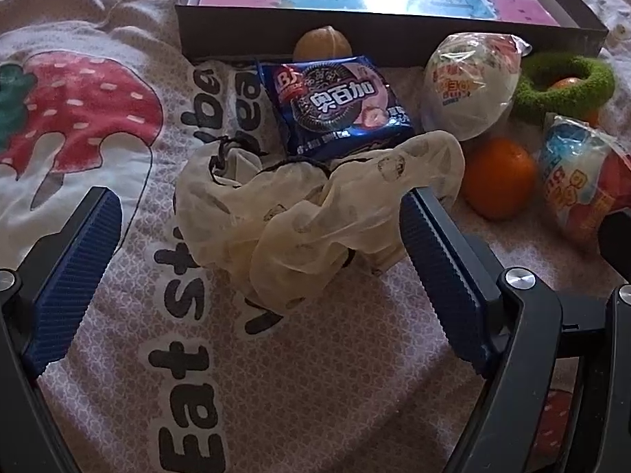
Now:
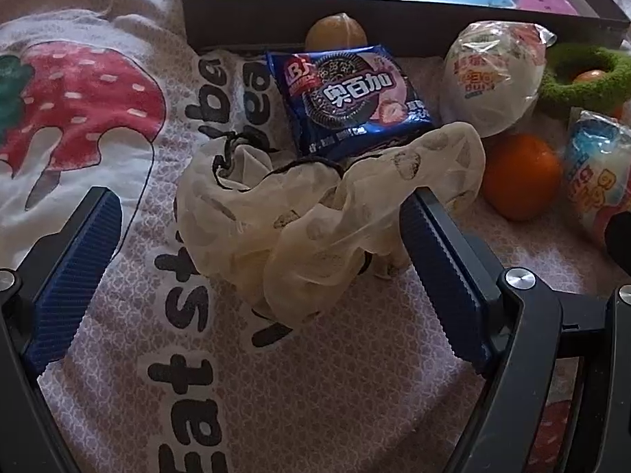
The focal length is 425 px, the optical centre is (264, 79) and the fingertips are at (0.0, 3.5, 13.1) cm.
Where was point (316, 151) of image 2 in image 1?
[303, 152]
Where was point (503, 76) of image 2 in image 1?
[479, 84]
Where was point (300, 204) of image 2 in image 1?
[288, 199]
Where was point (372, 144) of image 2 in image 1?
[355, 146]
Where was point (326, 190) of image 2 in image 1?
[313, 188]
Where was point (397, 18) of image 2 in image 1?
[380, 30]
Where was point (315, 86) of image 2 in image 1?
[302, 94]
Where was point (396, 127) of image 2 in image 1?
[377, 130]
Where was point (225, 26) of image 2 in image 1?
[218, 37]
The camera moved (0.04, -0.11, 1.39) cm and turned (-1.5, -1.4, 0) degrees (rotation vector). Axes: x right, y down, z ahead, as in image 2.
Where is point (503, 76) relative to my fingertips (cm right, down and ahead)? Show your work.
Same point in image 1: (479, 84)
Lens distortion: too large to triangulate
Estimated depth: about 16.0 cm
Right of the camera: about 10.2 cm
Down from the camera: about -0.1 cm
From the fingertips = (right, down, depth) - fingertips = (10.2, -0.1, 16.0) - (0.0, 3.5, 13.1) = (10.2, -3.6, 2.9) cm
Would closing now pinch that exact spot? no
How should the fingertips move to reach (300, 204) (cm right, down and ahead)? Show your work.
Same point in image 1: (288, 199)
Lens distortion: small
With the camera's turn undone = (288, 199) rotated by (1.5, 1.4, 0) degrees = (298, 187)
Parallax in y = 187 - 204 = -17 px
Pixels from centre = 187 - 79 = 108 px
Depth = (focal length * move down - pixels from centre * move ahead) / parallax = (425 * (-0.11) - 108 * 1.39) / (-17) = (-46.75 - 150.12) / (-17) = -196.87 / (-17) = 11.6 cm
Right of the camera = (x - centre x) * depth / focal length = (300 - 264) * 11.6 / 425 = 1.0 cm
Down from the camera = (y - centre y) * depth / focal length = (204 - 79) * 11.6 / 425 = 3.4 cm
From the fingertips = (right, down, depth) - fingertips = (1.0, 3.4, 11.6) - (0.0, 3.5, 13.1) = (1.0, -0.1, -1.5) cm
Would closing now pinch that exact spot? yes
